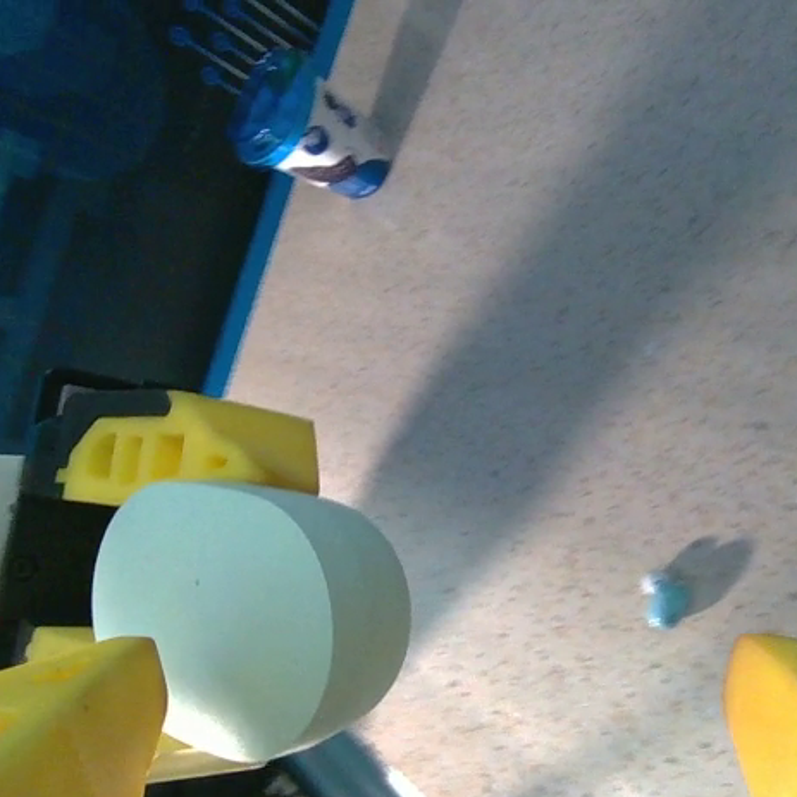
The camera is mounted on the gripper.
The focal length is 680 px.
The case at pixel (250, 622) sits 1 inch from the gripper's fingertips.
